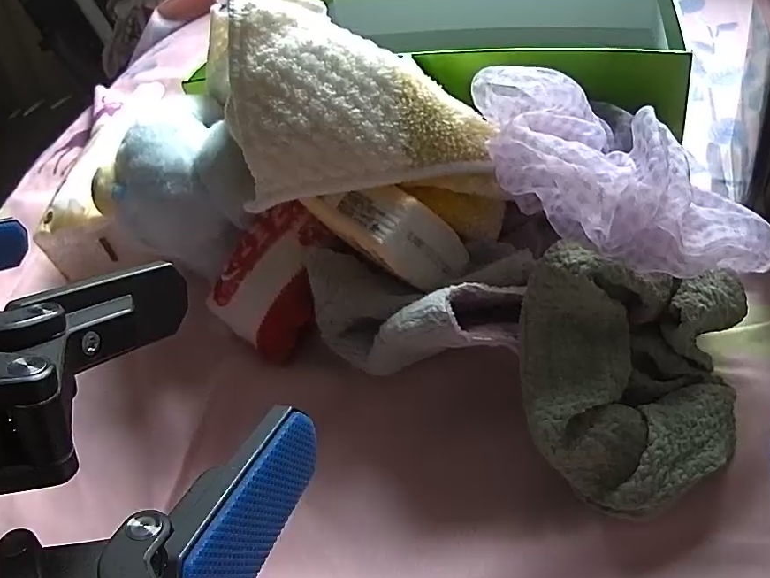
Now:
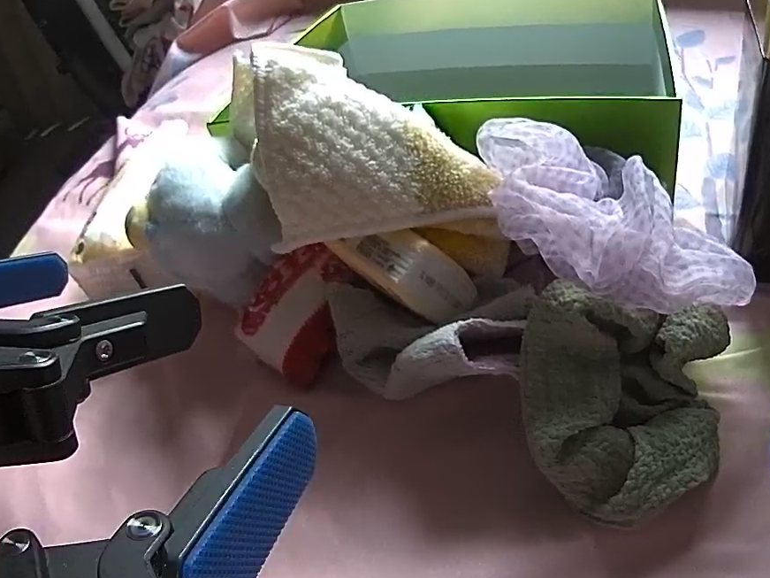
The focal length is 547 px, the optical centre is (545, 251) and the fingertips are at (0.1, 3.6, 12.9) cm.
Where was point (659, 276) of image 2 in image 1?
[677, 235]
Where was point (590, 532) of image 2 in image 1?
[598, 523]
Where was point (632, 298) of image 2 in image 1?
[645, 261]
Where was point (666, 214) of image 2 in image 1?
[682, 169]
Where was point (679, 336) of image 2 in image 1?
[695, 304]
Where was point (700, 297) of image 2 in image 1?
[719, 261]
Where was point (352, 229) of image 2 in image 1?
[332, 185]
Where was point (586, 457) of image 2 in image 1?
[594, 439]
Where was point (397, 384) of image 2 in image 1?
[381, 358]
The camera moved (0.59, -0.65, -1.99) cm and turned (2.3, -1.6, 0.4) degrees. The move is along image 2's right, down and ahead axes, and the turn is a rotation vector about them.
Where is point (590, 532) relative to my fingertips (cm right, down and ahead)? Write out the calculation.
Same point in image 1: (598, 523)
Lens distortion: noticeable, but triangulation still works here
With the camera's turn undone = (598, 523) rotated by (-2.3, 1.6, -0.4) degrees = (617, 551)
Shift in x = 617 - 590 = 27 px
Pixels from centre = 617 - 545 = 72 px
Depth = (focal length * move right - pixels from centre * move ahead) / shift = (547 * 0.59 - 72 * (-1.99)) / 27 = (322.73 - (-143.28)) / 27 = 466.01 / 27 = 17.3 cm
Right of the camera ≈ 1.6 cm
Down from the camera ≈ 9.8 cm
From the fingertips = (right, down, depth) - fingertips = (1.6, 9.8, 17.3) - (0.1, 3.6, 12.9) = (1.5, 6.2, 4.4) cm
Between the fingers? no
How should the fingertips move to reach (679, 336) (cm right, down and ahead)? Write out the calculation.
Same point in image 1: (695, 304)
Lens distortion: small
With the camera's turn undone = (695, 304) rotated by (-2.3, 1.6, -0.4) degrees = (713, 326)
Shift in x = 713 - 679 = 34 px
Pixels from centre = 713 - 545 = 168 px
Depth = (focal length * move right - pixels from centre * move ahead) / shift = (547 * 0.59 - 168 * (-1.99)) / 34 = (322.73 - (-334.32)) / 34 = 657.05 / 34 = 19.3 cm
Right of the camera ≈ 4.9 cm
Down from the camera ≈ 3.1 cm
From the fingertips = (right, down, depth) - fingertips = (4.9, 3.1, 19.3) - (0.1, 3.6, 12.9) = (4.8, -0.5, 6.4) cm
Between the fingers? no
